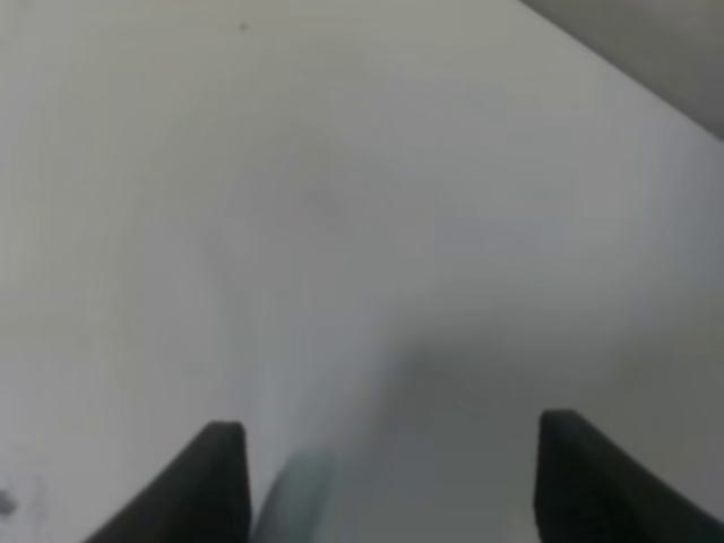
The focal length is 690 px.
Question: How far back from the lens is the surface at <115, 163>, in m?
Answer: Depth: 0.194 meters.

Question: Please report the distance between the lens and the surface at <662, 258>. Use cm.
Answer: That's 18.5 centimeters.

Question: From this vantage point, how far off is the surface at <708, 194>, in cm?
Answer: It's roughly 18.8 centimeters from the lens.

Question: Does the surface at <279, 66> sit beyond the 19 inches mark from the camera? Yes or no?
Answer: no

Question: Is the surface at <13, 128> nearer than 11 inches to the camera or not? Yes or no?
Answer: yes

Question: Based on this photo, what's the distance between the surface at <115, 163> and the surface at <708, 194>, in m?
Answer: That's roughly 0.163 meters.

